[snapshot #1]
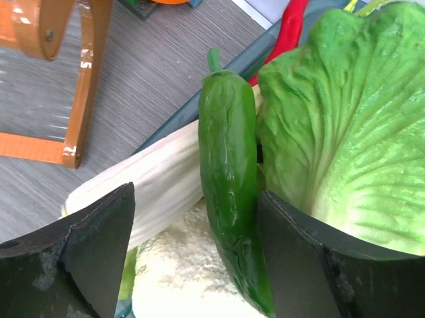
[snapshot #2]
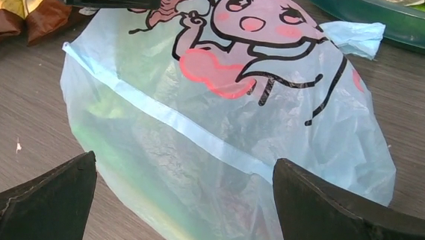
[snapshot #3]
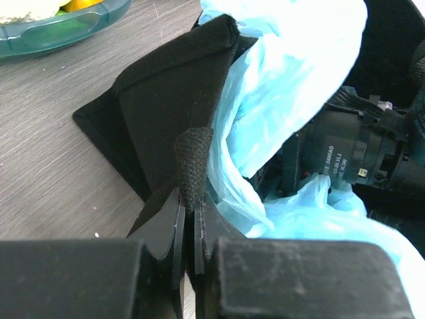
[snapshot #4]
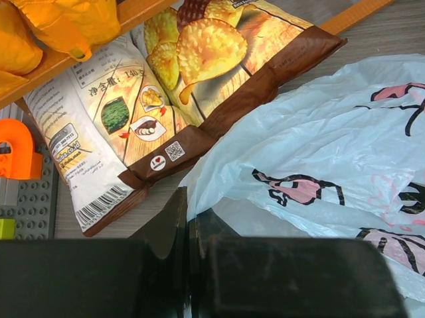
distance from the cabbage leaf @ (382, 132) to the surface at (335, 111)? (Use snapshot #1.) Roughly 21 mm.
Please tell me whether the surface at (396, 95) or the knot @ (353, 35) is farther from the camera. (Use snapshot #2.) The surface at (396, 95) is farther.
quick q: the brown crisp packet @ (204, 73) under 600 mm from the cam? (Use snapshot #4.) yes
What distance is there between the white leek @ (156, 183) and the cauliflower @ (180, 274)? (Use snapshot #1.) Approximately 62 mm.
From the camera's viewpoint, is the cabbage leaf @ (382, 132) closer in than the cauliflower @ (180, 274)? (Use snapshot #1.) yes
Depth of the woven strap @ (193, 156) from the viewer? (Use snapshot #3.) Maybe 119 mm.
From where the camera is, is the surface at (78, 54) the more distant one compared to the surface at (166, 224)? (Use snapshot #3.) yes
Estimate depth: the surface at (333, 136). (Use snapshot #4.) It's 169 mm away.
